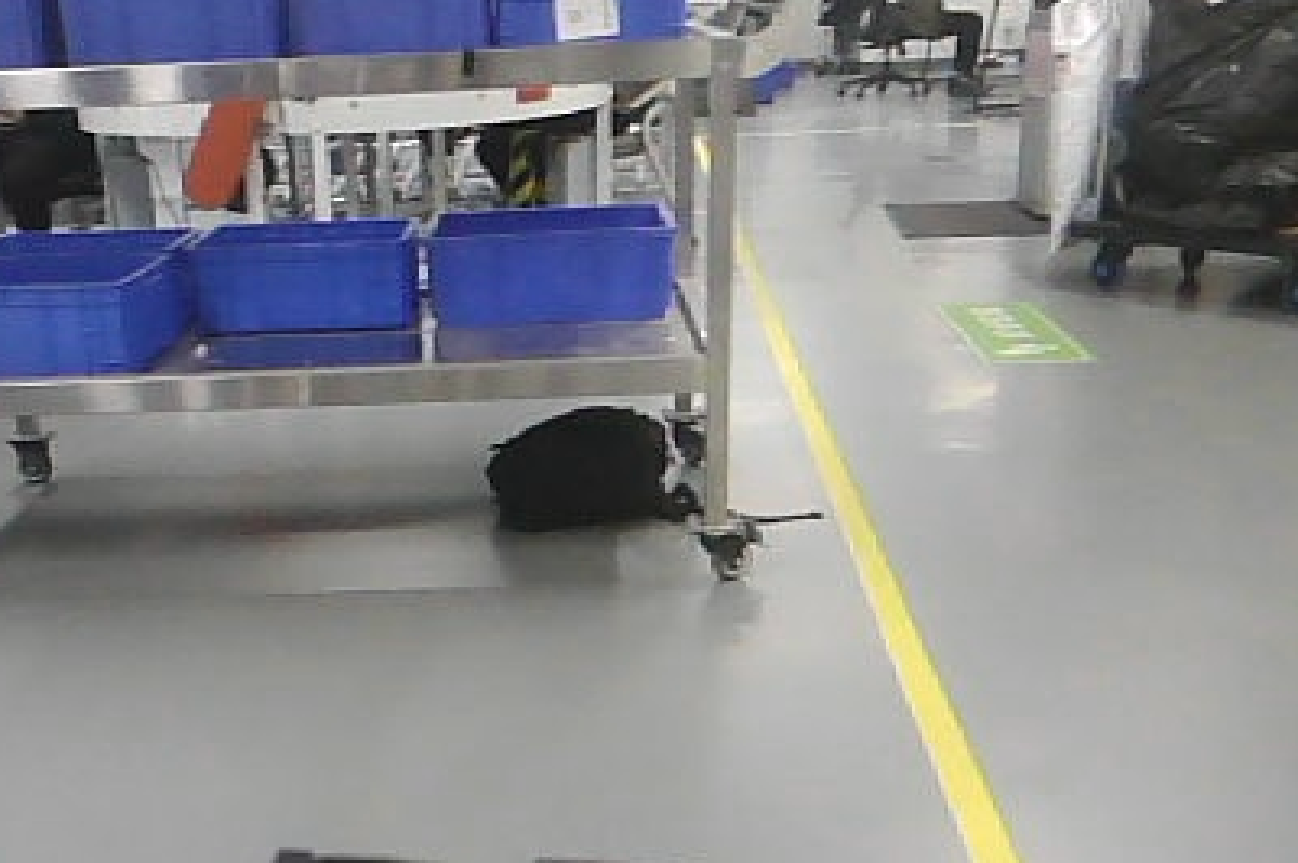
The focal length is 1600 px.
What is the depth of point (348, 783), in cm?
204.0
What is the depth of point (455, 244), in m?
2.730
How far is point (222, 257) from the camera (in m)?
2.771
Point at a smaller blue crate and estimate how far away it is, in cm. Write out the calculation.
Location: (189, 8)
Endpoints: (61, 15), (278, 3)
Span in the image = √((278 − 61)² + (15 − 3)²) = 217 px
Real span ≈ 31.9 cm
Depth = focal length × real span / span in the image = 1600 × 31.9 / 217 = 235.2 cm
